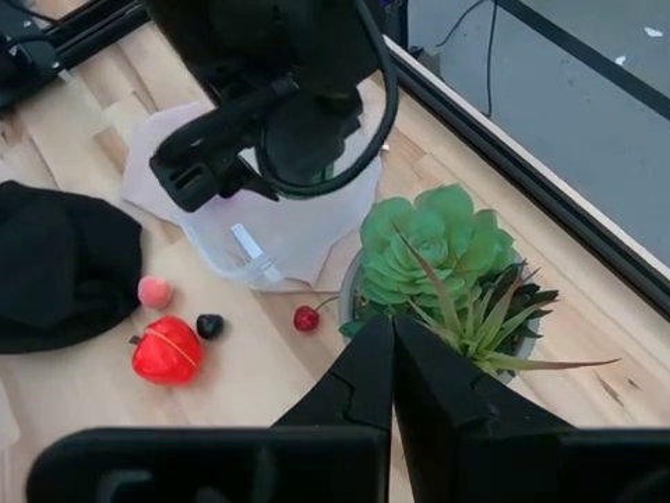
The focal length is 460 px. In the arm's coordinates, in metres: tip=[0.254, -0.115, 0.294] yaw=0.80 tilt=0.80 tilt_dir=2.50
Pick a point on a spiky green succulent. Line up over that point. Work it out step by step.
Spiky green succulent: at (447, 273)
Going straight down, the gripper lands at: (416, 430)
Offset right in the picture ≈ 0.025 m
Offset up in the picture ≈ 0.076 m
Picture right, in the arm's axes = (cos(yaw), sin(yaw)) = (cos(0.80), sin(0.80)) = (0.697, 0.717)
Picture up, in the arm's axes = (-sin(yaw), cos(yaw)) = (-0.717, 0.697)
Move = offset right * picture right + offset up * picture up = 0.025 * (0.697, 0.717) + 0.076 * (-0.717, 0.697) = (-0.037, 0.071) m
Goal = tip + move = (0.254, -0.115) + (-0.037, 0.071) = (0.217, -0.044) m
Distance to move = sqrt((-0.037)^2 + 0.071^2) = 0.080 m
Already lined up (within 0.02 m)? 0.080 >= 0.02, so no
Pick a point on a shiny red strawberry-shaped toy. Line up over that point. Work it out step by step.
Shiny red strawberry-shaped toy: at (168, 350)
Going straight down, the gripper lands at: (416, 430)
Offset right in the picture ≈ -0.203 m
Offset up in the picture ≈ 0.062 m
Picture right, in the arm's axes = (cos(yaw), sin(yaw)) = (cos(0.80), sin(0.80)) = (0.697, 0.717)
Picture up, in the arm's axes = (-sin(yaw), cos(yaw)) = (-0.717, 0.697)
Move = offset right * picture right + offset up * picture up = -0.203 * (0.697, 0.717) + 0.062 * (-0.717, 0.697) = (-0.186, -0.102) m
Goal = tip + move = (0.254, -0.115) + (-0.186, -0.102) = (0.068, -0.217) m
Distance to move = sqrt((-0.186)^2 + (-0.102)^2) = 0.212 m
Already lined up (within 0.02 m)? 0.212 >= 0.02, so no
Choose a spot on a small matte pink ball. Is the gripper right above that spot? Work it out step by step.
Small matte pink ball: at (155, 289)
Going straight down, the gripper lands at: (416, 430)
Offset right in the picture ≈ -0.239 m
Offset up in the picture ≈ 0.125 m
Picture right, in the arm's axes = (cos(yaw), sin(yaw)) = (cos(0.80), sin(0.80)) = (0.697, 0.717)
Picture up, in the arm's axes = (-sin(yaw), cos(yaw)) = (-0.717, 0.697)
Move = offset right * picture right + offset up * picture up = -0.239 * (0.697, 0.717) + 0.125 * (-0.717, 0.697) = (-0.256, -0.084) m
Goal = tip + move = (0.254, -0.115) + (-0.256, -0.084) = (-0.002, -0.199) m
Distance to move = sqrt((-0.256)^2 + (-0.084)^2) = 0.269 m
Lined up (within 0.02 m)? 0.269 >= 0.02, so no
